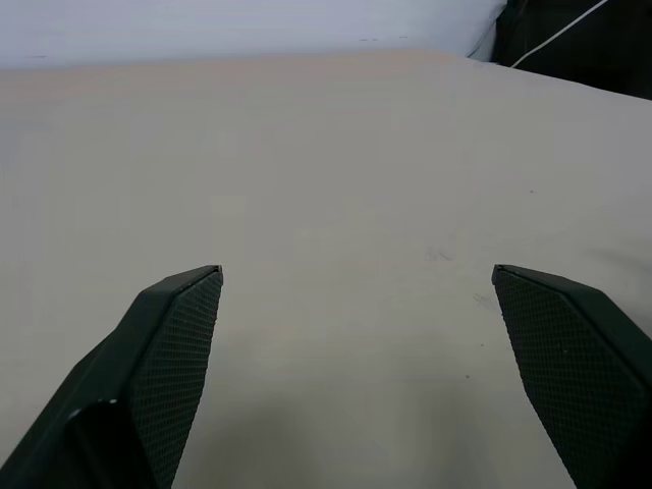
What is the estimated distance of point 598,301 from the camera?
0.239ft

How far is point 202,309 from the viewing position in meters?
0.089

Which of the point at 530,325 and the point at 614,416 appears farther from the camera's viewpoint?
the point at 530,325

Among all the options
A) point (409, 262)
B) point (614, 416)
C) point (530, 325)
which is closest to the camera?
point (614, 416)

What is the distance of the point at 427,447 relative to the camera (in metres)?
0.123

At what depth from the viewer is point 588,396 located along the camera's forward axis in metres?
0.068

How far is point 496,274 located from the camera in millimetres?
101

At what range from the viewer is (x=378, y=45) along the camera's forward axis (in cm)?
86.7

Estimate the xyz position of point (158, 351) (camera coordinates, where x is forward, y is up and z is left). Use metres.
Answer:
(0.065, -0.016, 0.027)

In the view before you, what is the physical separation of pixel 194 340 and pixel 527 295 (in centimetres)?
7.1

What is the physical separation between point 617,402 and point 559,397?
0.050 ft

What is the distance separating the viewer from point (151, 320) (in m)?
0.068

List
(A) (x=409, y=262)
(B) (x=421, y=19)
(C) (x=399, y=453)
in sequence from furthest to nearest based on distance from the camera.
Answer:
(B) (x=421, y=19) > (A) (x=409, y=262) > (C) (x=399, y=453)

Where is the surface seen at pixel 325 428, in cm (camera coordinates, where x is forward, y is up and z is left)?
(12.7, -5.6, -0.1)

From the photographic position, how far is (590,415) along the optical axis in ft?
0.222

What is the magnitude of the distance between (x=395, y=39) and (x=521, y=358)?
0.936 m

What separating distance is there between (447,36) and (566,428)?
1.044m

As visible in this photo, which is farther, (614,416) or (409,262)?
(409,262)

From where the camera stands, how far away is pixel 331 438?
4.97 inches

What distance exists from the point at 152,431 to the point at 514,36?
3.764 feet

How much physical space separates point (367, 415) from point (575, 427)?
71 millimetres

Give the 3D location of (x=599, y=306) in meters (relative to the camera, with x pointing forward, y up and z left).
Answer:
(0.072, -0.010, -0.049)
